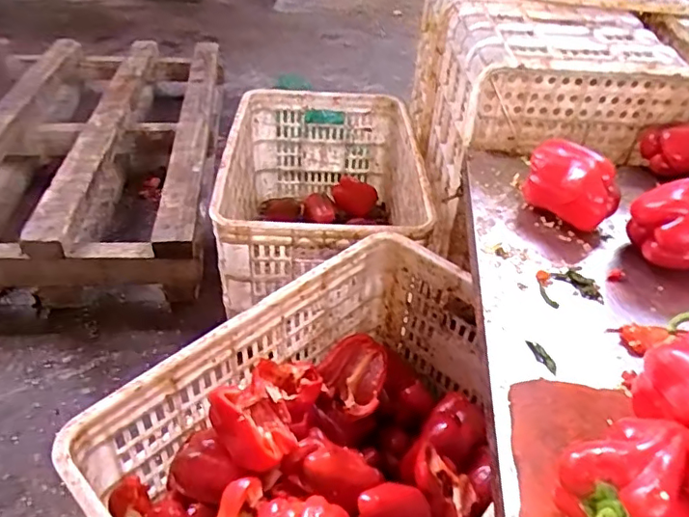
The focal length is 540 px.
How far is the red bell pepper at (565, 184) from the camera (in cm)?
65.8
